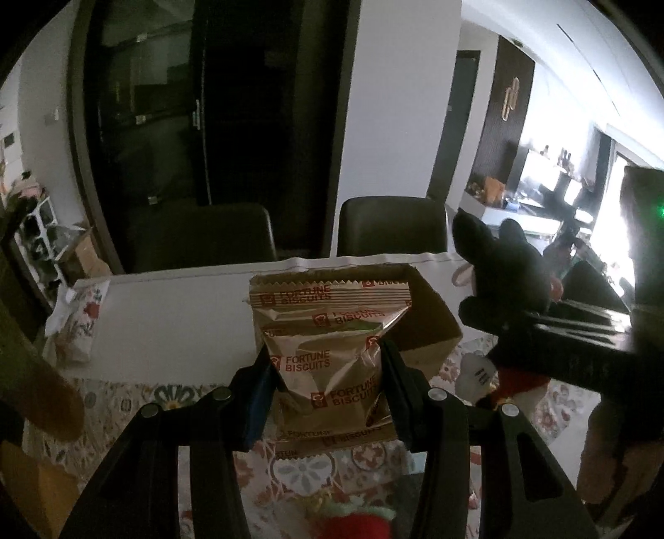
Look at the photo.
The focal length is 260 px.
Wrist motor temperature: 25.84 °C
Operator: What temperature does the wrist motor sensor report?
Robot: 25.84 °C
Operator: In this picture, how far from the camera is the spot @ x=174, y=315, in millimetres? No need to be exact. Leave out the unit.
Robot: 436
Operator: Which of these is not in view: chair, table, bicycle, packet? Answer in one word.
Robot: Bicycle
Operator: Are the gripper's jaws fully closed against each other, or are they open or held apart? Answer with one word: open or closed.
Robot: Open
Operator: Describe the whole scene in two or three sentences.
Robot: A black two-jawed gripper is at a shiny fortune biscuit packet, with a brown cardboard box just behind it on a table with a patterned covering. Dark chairs stand on the far side of the table, in front of a dark glass-fronted doorway or cabinet and a pale wall. A dark plush toy sits to the right, and a bright room opens up in the background.
